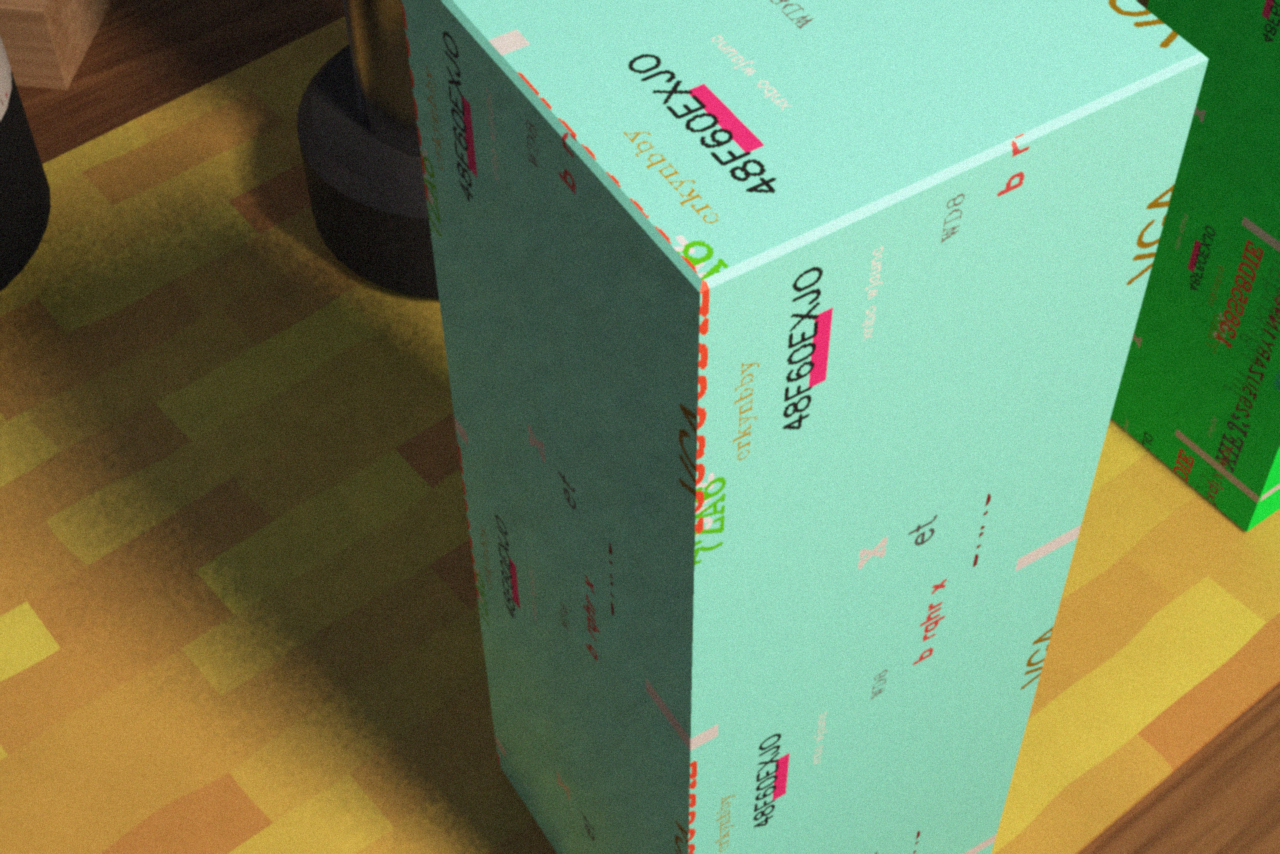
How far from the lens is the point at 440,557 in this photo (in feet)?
1.421

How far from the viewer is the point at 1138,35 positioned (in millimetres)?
231

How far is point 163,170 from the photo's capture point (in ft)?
1.688

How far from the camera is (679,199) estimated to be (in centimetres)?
21.4

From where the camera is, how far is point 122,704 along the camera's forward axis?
16.13 inches

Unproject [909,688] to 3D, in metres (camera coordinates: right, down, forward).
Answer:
(0.042, 0.041, 0.306)

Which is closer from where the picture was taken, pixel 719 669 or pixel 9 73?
pixel 719 669

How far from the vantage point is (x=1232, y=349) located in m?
0.409

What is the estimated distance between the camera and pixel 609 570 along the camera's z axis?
276mm

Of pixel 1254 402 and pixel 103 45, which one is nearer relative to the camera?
pixel 1254 402

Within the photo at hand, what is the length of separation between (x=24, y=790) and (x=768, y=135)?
249mm

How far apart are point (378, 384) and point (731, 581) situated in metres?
0.229

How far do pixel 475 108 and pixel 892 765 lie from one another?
0.139 metres

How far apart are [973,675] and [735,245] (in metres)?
0.130

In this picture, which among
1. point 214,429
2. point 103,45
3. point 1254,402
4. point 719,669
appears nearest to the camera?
point 719,669

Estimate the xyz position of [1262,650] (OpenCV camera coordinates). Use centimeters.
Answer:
(13.2, 4.8, 41.6)

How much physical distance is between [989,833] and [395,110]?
213mm

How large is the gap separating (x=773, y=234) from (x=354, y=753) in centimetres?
22.3

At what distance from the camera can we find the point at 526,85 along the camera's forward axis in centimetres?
22.7

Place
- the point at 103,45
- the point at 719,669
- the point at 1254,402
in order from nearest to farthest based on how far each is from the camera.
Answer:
the point at 719,669 < the point at 1254,402 < the point at 103,45

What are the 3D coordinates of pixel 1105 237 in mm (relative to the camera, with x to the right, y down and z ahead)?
(58, -24, 244)

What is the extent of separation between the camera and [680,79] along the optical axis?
8.93 inches

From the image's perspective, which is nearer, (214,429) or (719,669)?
(719,669)
